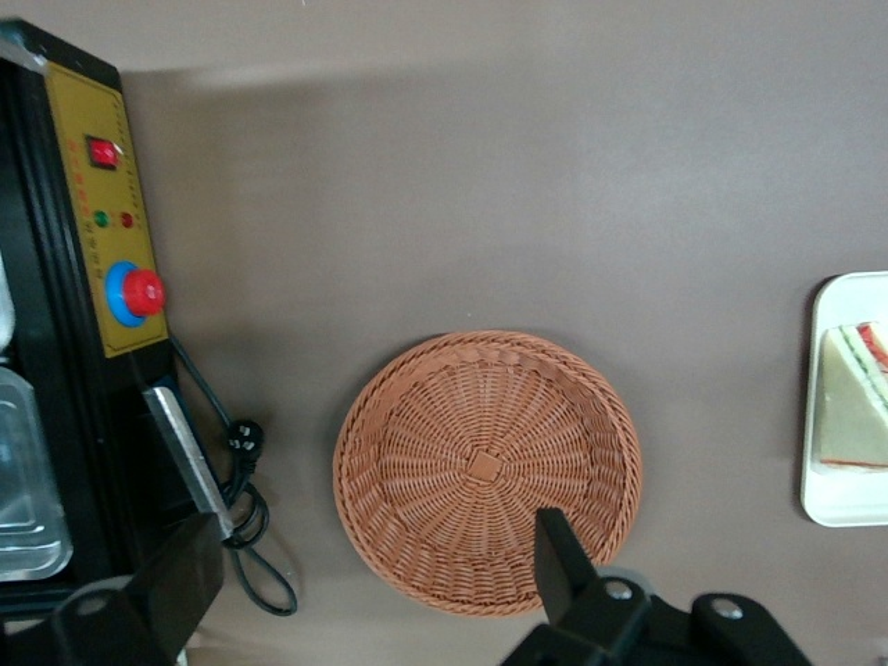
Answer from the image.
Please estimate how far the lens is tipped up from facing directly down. 10 deg
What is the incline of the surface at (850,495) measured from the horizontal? 2 deg
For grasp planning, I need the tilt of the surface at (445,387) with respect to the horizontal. 1 deg
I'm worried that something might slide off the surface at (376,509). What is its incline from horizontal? 54 deg
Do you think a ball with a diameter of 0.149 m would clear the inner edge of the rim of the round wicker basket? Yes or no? yes
